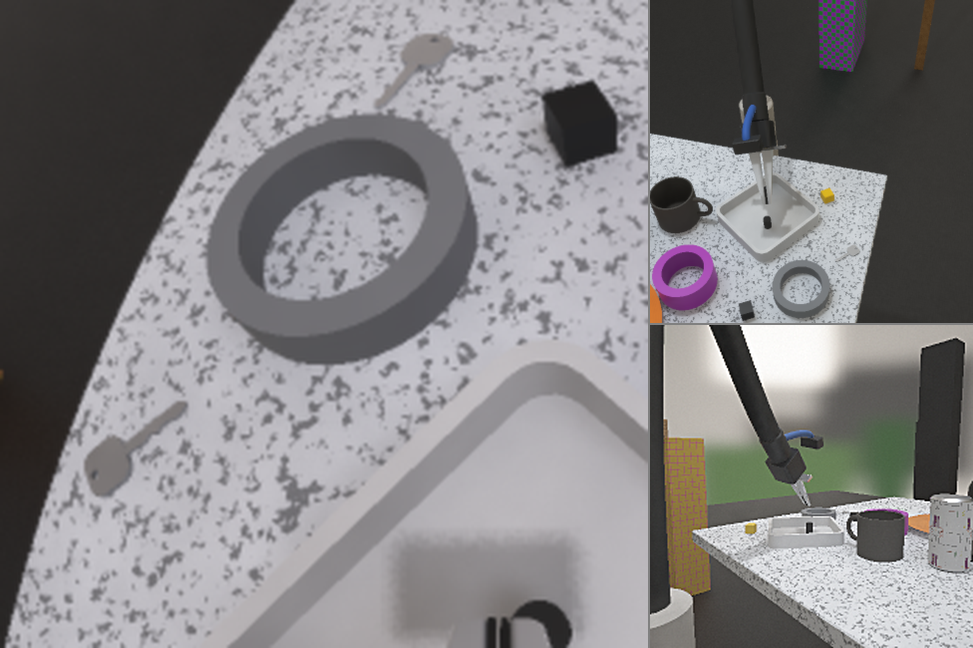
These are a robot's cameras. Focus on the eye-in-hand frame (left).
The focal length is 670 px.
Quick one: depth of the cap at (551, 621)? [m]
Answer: roughly 0.153 meters
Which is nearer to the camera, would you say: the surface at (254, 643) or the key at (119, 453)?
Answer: the surface at (254, 643)
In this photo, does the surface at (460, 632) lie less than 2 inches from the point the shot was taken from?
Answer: no
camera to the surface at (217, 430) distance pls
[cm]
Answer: roughly 25.4 centimeters
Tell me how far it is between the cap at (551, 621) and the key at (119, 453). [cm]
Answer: roughly 18.3 centimeters
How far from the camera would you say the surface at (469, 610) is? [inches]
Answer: roughly 7.3 inches
